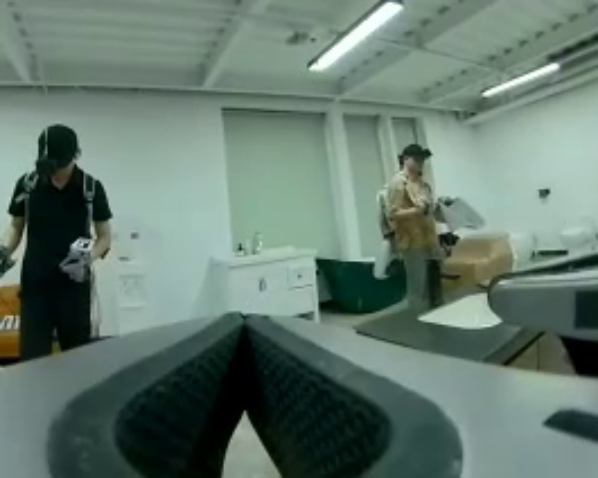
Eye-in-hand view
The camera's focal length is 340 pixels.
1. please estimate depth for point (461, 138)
5657 mm
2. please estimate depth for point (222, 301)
3399 mm
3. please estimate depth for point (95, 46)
2385 mm
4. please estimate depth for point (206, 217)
3517 mm
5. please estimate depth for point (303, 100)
4166 mm
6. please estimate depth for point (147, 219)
3201 mm
